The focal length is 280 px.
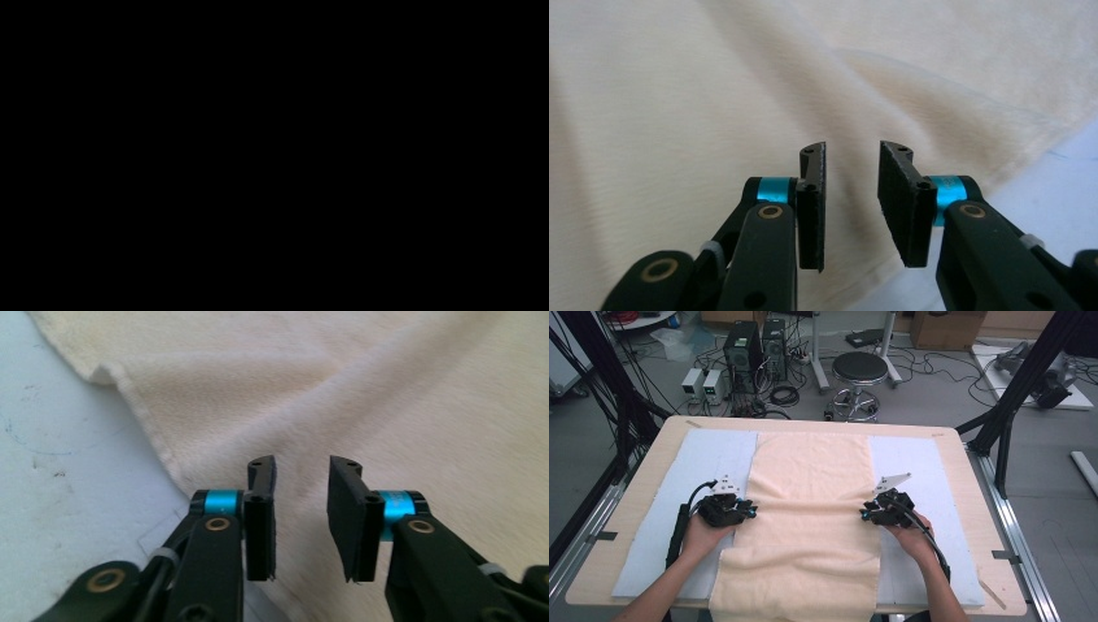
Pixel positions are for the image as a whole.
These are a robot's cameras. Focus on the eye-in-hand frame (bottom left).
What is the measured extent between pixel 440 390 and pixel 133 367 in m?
0.167

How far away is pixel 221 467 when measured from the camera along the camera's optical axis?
116 mm

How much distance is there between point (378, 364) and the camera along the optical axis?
0.511 ft

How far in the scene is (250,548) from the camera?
0.076m

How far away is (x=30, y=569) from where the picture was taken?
11.2 cm

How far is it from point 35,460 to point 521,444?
0.823ft

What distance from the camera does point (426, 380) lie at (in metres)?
0.165

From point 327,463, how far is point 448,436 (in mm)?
76

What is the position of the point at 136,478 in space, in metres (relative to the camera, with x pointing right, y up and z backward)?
(-0.064, -0.006, -0.132)

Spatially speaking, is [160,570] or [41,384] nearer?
[160,570]

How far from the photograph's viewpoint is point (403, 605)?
68 millimetres

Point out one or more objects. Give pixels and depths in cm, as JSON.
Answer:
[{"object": "towel", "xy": [403, 396], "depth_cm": 15.6}]

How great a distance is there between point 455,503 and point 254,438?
9.9 centimetres

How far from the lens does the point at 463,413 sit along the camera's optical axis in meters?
0.158

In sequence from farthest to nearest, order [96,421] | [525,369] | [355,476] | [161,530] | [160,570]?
[525,369], [96,421], [161,530], [355,476], [160,570]

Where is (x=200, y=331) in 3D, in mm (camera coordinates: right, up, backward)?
(-47, 89, -184)

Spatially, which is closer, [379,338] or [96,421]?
[96,421]

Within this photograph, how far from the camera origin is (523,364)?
18.3 centimetres
